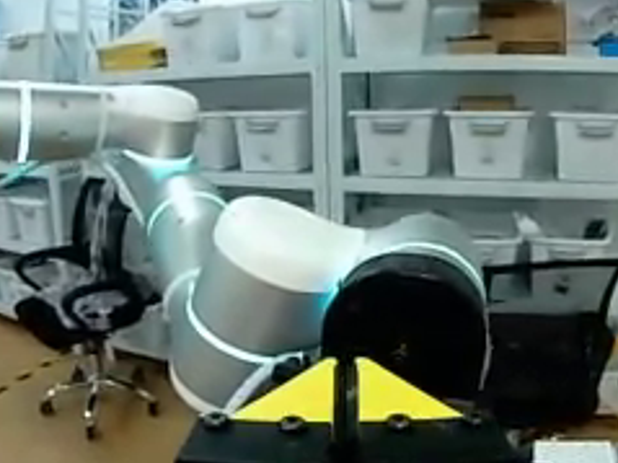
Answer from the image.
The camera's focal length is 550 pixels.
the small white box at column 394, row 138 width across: 0.25 m
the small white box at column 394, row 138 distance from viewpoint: 1.85 m
